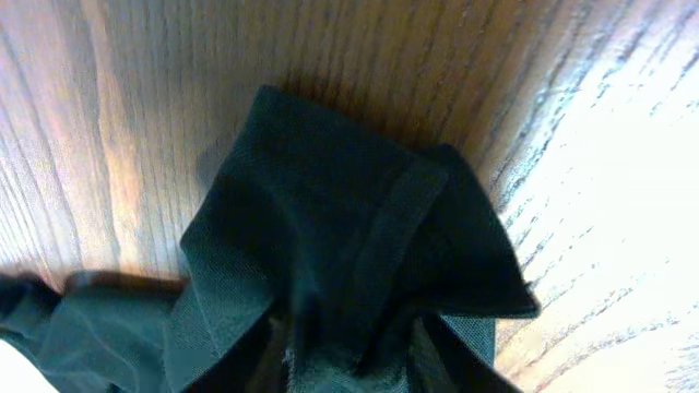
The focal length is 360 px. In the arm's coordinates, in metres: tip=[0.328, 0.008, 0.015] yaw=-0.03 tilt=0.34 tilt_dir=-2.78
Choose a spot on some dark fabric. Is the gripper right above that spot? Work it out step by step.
Dark fabric: pixel (301, 219)
Going straight down, the gripper lands at: (374, 255)
Gap right in the picture: about -0.017 m
Gap up in the picture: about 0.023 m
Picture right, in the arm's axes = (cos(yaw), sin(yaw)) = (cos(-0.03), sin(-0.03)) = (1.000, -0.030)
Picture up, in the arm's axes = (-sin(yaw), cos(yaw)) = (0.030, 1.000)
Move = gap right * picture right + gap up * picture up = -0.017 * (1.000, -0.030) + 0.023 * (0.030, 1.000) = (-0.016, 0.024) m
New position = tip + move = (0.328, 0.008) + (-0.016, 0.024) = (0.312, 0.032) m
Length of the move = sqrt((-0.016)^2 + 0.024^2) = 0.029 m
Lined up (within 0.02 m)? 0.029 >= 0.02, so no
